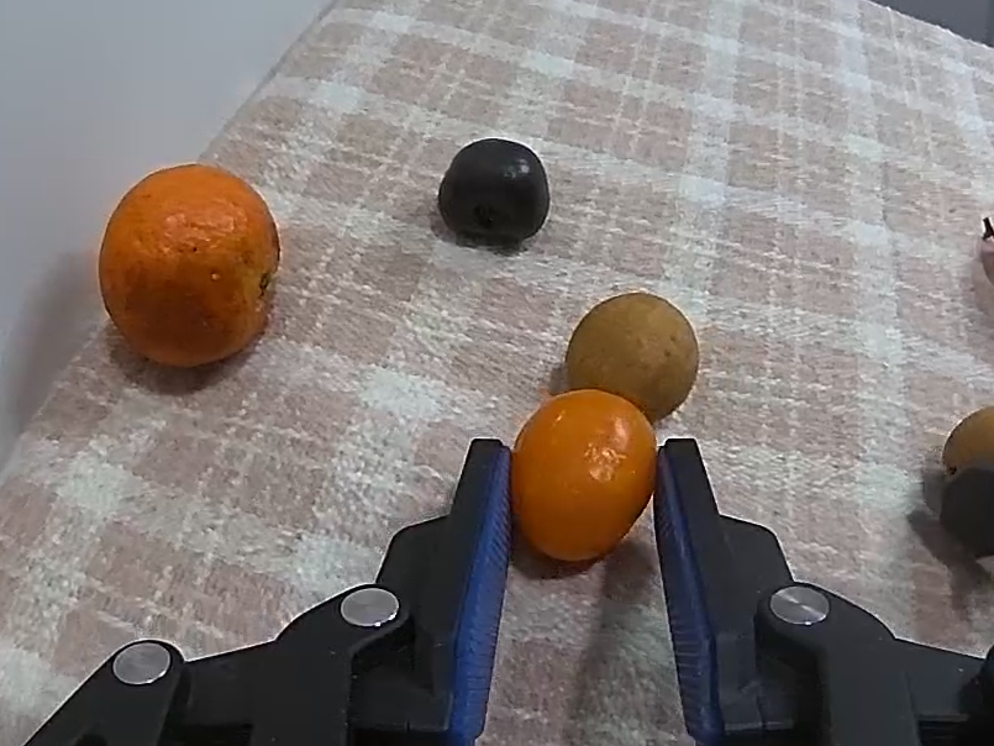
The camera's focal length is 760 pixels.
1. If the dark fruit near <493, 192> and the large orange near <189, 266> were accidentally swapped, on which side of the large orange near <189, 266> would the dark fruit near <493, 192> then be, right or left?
left
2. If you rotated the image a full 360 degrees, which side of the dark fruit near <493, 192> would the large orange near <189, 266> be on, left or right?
left
